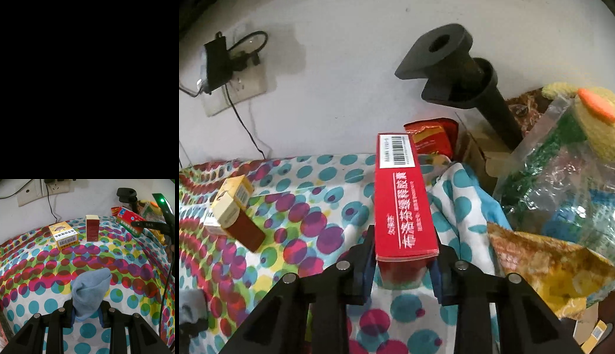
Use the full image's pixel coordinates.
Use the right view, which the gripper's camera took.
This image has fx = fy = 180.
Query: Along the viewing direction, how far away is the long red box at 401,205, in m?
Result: 0.095 meters.
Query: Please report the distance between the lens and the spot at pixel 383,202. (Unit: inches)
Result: 3.8 inches.
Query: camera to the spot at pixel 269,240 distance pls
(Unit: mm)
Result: 152 millimeters.
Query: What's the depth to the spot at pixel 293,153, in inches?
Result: 9.9 inches.
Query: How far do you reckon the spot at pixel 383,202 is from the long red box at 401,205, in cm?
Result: 1.0 centimeters.
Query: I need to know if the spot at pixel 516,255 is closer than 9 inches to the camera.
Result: Yep.
